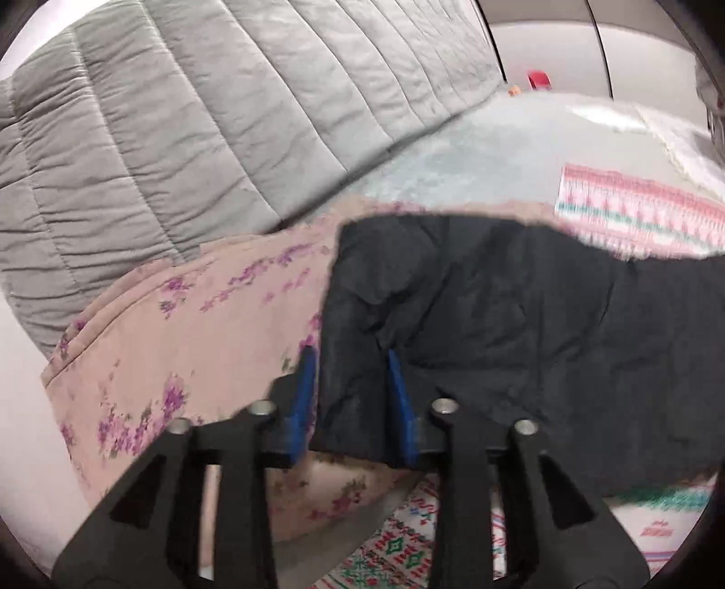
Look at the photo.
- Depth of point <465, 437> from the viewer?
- 0.061 m
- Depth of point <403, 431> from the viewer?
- 0.071 m
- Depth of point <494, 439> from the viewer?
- 0.063 m
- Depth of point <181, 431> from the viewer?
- 0.061 m
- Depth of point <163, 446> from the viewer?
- 0.054 m
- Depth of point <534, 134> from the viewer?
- 0.449 m
